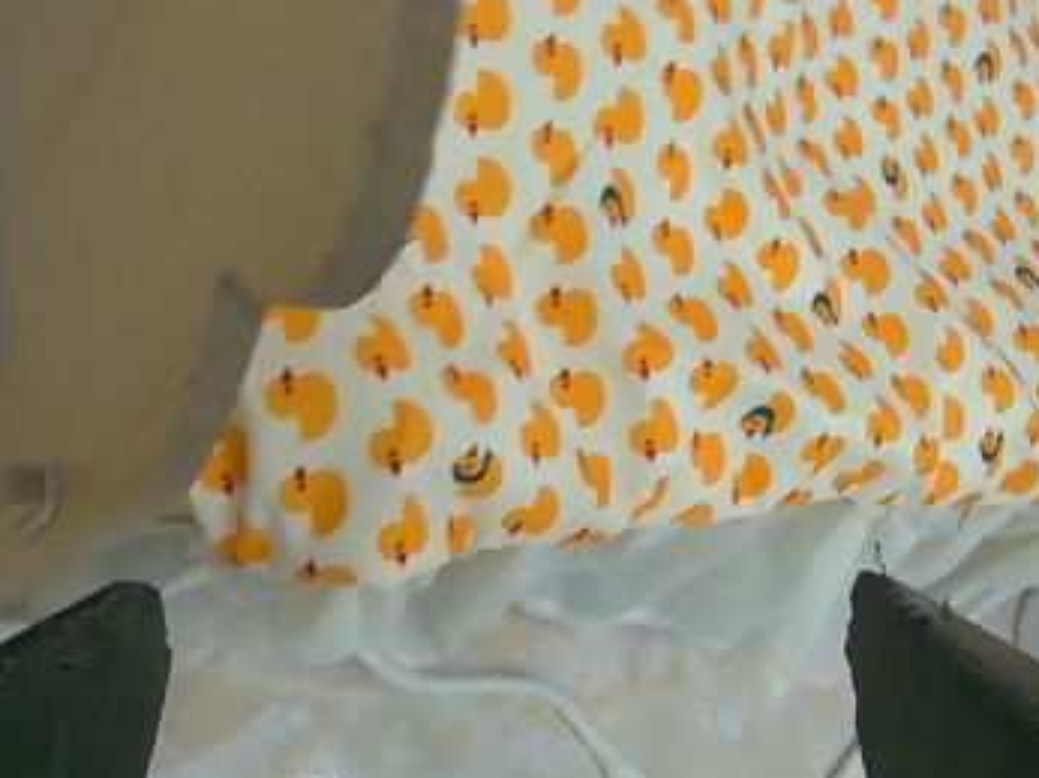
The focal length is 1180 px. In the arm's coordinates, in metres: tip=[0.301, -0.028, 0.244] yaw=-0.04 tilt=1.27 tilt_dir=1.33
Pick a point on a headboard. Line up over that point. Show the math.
Headboard: at (205, 97)
Going straight down, the gripper lands at: (69, 749)
Error right in the picture ~ -0.036 m (as if seen from straight overhead; perspective puts the point's pixel right of the landing spot)
Error up in the picture ~ 0.080 m
Picture right, in the arm's axes = (cos(yaw), sin(yaw)) = (cos(-0.04), sin(-0.04)) = (0.999, -0.040)
Picture up, in the arm's axes = (-sin(yaw), cos(yaw)) = (0.040, 0.999)
Move = error right * picture right + error up * picture up = -0.036 * (0.999, -0.040) + 0.080 * (0.040, 0.999) = (-0.033, 0.081) m
New position = tip + move = (0.301, -0.028) + (-0.033, 0.081) = (0.268, 0.053) m
Distance to move = sqrt((-0.033)**2 + 0.081**2) = 0.087 m
Lined up already (within 0.02 m)? 0.087 >= 0.02, so no
